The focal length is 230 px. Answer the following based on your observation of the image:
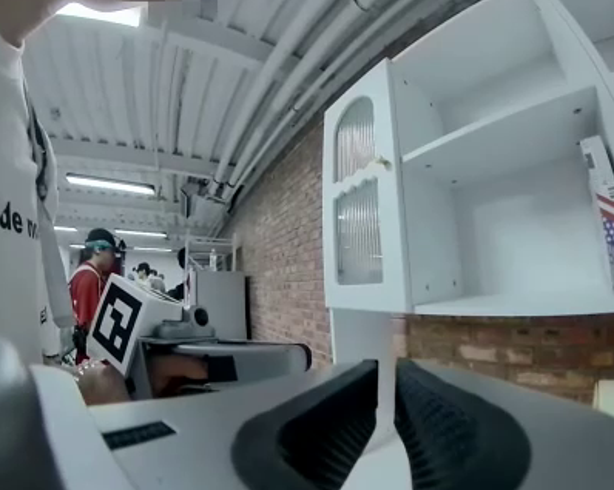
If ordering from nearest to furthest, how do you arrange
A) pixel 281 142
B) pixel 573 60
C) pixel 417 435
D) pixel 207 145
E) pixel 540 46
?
pixel 417 435
pixel 573 60
pixel 540 46
pixel 281 142
pixel 207 145

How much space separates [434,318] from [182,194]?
3.855 meters

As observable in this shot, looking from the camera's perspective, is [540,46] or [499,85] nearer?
[540,46]

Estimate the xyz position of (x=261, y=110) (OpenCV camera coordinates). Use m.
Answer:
(-0.428, -1.107, 1.892)

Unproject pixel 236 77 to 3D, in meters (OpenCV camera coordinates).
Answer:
(-0.648, -1.335, 1.769)

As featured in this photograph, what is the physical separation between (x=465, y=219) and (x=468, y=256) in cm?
10.4

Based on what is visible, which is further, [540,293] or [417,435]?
[540,293]

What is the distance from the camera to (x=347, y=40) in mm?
1049

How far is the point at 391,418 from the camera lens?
678 mm

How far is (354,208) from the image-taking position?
23.23 inches

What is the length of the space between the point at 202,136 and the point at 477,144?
292.9 cm

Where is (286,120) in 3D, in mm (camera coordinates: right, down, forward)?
(-193, -919, 1709)

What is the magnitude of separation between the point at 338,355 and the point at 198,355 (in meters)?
0.533

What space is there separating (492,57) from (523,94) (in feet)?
0.438

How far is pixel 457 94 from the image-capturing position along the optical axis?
1.817 feet

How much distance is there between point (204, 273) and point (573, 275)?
275.9 centimetres

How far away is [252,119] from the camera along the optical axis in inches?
79.78

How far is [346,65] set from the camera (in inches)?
48.12

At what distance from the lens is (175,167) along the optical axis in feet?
9.765

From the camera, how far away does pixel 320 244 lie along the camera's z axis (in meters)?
1.364

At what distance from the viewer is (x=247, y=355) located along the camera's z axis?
200 millimetres

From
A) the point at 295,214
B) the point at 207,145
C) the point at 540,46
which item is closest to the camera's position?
the point at 540,46

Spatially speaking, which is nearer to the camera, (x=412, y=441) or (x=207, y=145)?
(x=412, y=441)
